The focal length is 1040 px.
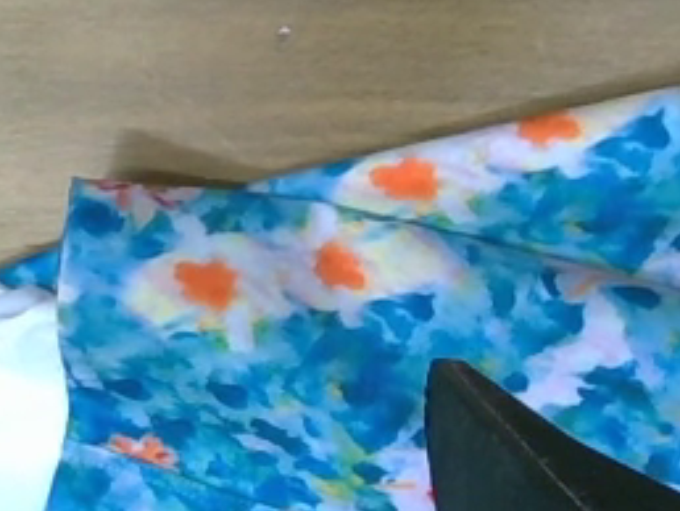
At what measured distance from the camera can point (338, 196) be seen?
0.953 ft

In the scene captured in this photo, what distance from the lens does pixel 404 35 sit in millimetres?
280

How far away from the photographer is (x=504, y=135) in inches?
10.82

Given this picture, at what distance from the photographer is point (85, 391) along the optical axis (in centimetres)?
30.5

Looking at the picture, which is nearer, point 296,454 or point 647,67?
point 647,67

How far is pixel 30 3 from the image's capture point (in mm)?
290

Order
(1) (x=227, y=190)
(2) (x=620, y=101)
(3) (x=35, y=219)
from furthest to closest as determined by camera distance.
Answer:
(3) (x=35, y=219), (1) (x=227, y=190), (2) (x=620, y=101)

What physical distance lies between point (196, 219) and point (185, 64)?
1.78 inches

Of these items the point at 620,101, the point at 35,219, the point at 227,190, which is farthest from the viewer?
the point at 35,219

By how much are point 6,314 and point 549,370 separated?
0.511 ft

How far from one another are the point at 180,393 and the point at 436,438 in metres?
0.165

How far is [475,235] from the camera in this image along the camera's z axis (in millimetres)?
293

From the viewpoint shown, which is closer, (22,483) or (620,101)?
(620,101)

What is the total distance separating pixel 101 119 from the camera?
0.979 ft

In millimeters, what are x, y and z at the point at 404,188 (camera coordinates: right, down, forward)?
(17, -18, 285)

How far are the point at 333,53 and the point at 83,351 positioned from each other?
0.109 m

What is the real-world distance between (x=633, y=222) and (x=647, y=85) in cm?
3.6

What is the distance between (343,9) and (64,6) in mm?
80

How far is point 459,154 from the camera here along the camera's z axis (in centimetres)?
27.8

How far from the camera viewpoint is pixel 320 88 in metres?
0.288

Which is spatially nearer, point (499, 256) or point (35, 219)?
point (499, 256)

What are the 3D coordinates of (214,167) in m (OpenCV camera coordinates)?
(-0.037, -0.026, 0.299)

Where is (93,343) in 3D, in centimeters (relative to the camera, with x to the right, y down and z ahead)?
(-6.9, 2.5, 28.5)
